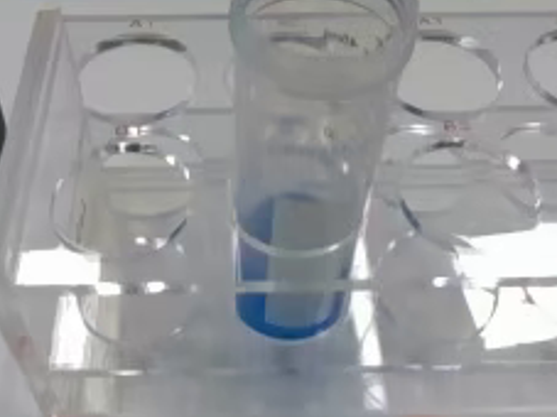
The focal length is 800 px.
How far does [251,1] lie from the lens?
13.0cm

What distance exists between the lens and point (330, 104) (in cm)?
12.5

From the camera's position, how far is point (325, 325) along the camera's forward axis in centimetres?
18.5

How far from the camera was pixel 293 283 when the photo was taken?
0.157 metres

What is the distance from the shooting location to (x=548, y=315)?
0.214 meters

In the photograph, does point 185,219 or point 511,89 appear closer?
point 511,89

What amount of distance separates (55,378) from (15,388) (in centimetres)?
1.5

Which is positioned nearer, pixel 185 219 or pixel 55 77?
pixel 55 77

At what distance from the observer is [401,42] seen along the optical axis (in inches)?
4.79

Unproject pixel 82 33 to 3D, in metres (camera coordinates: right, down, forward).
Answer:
(-0.049, -0.044, 0.193)

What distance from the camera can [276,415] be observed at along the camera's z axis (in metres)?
0.206

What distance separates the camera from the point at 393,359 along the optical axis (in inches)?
8.40

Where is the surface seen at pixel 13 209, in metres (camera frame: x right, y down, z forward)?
(-0.054, 0.000, 0.159)

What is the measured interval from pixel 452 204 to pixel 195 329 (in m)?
0.076

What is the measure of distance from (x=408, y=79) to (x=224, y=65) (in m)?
0.095

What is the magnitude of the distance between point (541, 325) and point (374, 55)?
4.77 inches

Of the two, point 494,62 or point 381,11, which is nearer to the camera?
point 381,11
